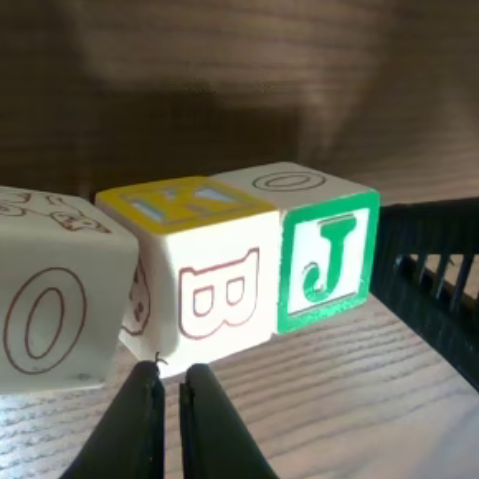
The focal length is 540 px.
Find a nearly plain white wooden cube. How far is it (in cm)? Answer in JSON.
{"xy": [199, 316], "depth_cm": 10.2}
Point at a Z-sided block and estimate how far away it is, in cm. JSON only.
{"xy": [30, 258], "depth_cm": 8.3}
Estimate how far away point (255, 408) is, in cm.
16.9
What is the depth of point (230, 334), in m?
0.107
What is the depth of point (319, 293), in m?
0.119
